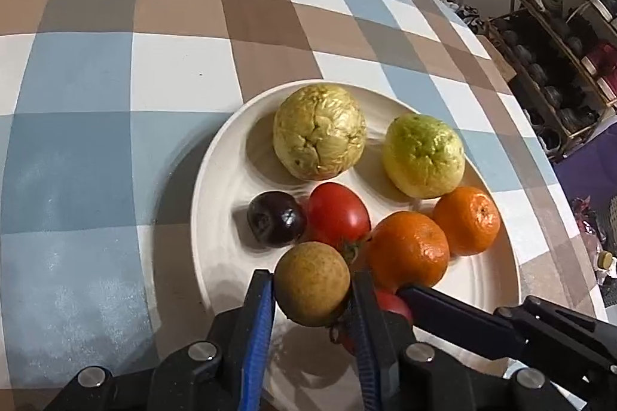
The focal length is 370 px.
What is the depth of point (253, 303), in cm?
10.0
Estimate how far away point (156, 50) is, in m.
0.190
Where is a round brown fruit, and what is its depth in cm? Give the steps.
Position in the image: (313, 285)
Edge pixels: (299, 324), (322, 243)
Span in pixels = sqrt((322 - 299)^2 + (324 - 243)^2) = 84 px
True span: about 2.6 cm
Distance = focal length * true span / span in pixels = 370 * 2.6 / 84 = 11.5 cm
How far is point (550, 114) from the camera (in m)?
1.283
